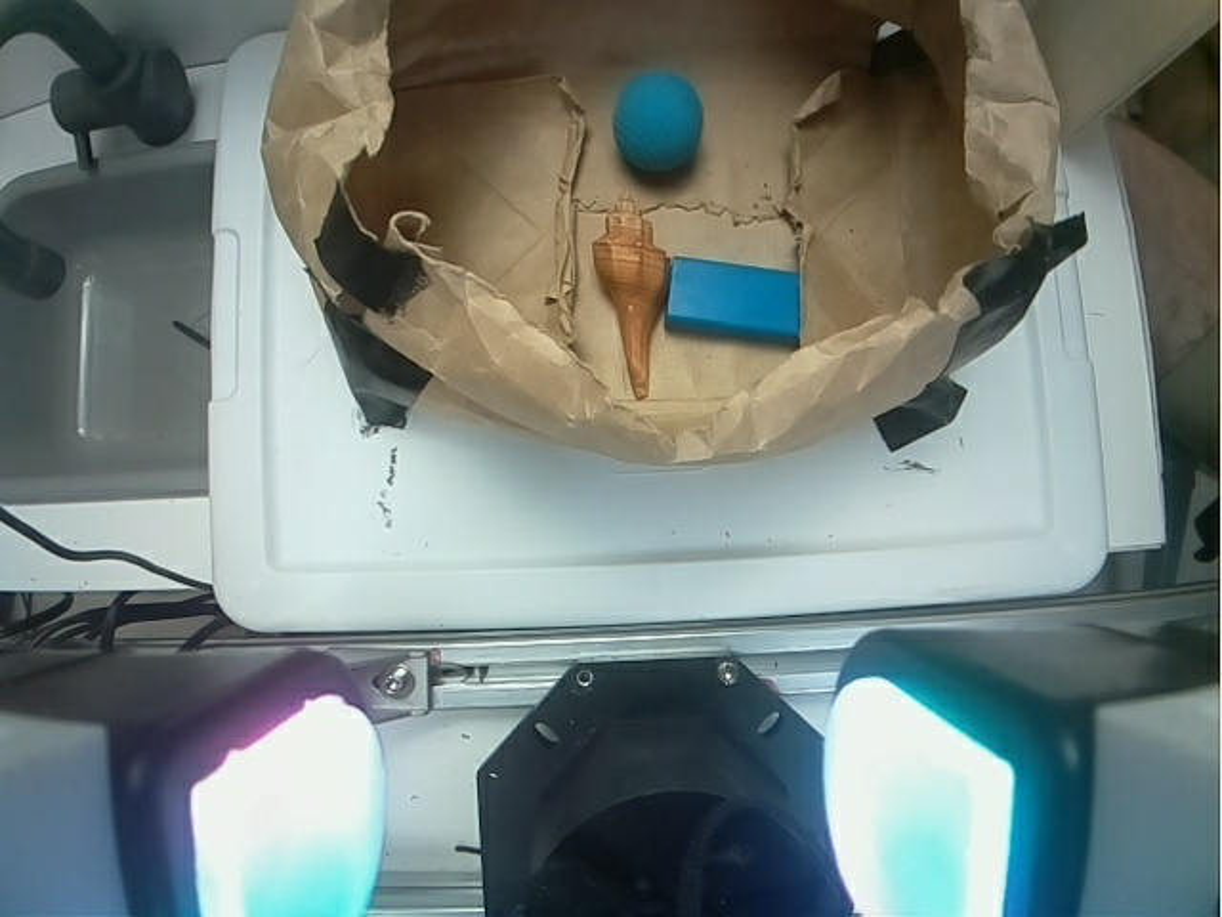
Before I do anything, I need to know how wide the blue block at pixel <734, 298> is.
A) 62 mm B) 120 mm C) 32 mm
C)
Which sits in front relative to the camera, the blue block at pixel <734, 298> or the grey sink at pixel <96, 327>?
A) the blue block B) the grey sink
A)
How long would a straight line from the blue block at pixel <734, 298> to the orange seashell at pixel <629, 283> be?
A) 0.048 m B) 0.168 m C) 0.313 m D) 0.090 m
A)
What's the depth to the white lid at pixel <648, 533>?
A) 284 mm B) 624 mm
A)
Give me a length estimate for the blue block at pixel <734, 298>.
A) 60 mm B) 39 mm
A)
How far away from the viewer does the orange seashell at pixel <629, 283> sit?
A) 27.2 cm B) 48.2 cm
A)
